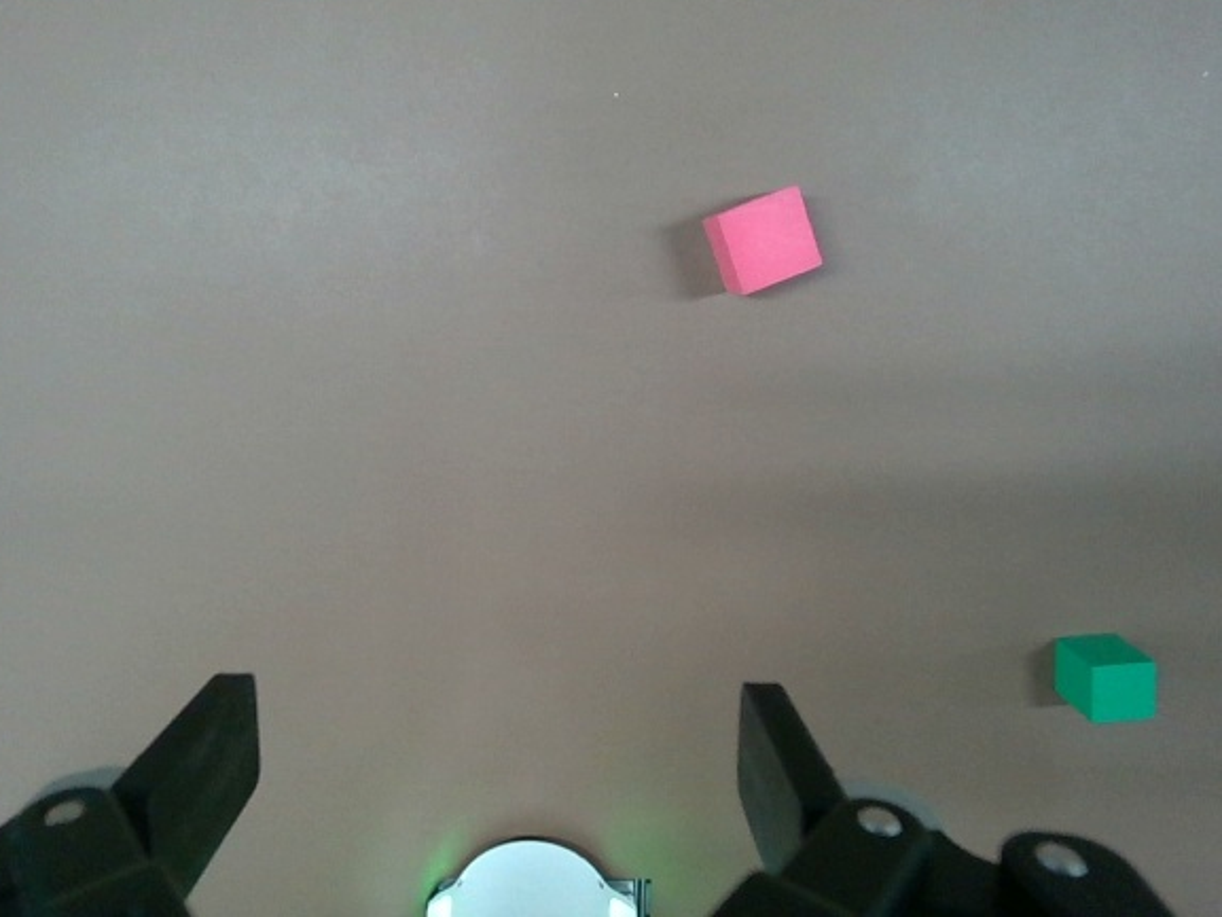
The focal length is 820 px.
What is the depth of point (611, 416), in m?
0.660
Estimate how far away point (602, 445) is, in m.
0.665
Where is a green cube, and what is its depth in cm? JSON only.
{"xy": [1102, 674], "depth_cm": 63.9}
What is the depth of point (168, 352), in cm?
65.9
